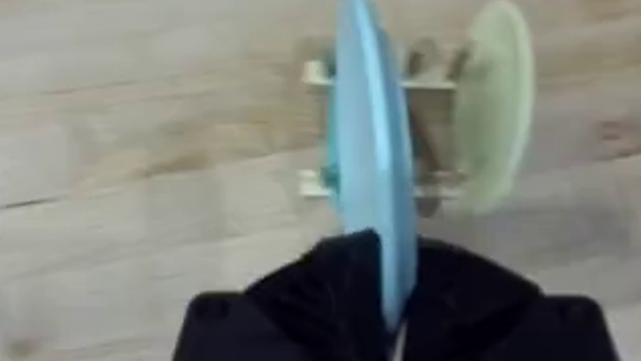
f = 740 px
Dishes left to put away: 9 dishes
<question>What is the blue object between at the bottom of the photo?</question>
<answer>The blue object is between the two black gripper fingers.</answer>
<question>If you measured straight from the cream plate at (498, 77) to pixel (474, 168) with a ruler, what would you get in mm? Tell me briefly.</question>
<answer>That's roughly 56 millimeters.</answer>
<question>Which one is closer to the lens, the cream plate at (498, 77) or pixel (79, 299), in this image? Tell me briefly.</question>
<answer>Pretty sure it's the cream plate at (498, 77).</answer>
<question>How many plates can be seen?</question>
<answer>Two plates</answer>
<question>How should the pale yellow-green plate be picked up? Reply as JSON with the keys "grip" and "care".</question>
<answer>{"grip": "pinch it by its exposed rim", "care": "lift it slowly and straight out so it doesn't knock anything"}</answer>
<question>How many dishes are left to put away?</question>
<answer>9 dishes</answer>
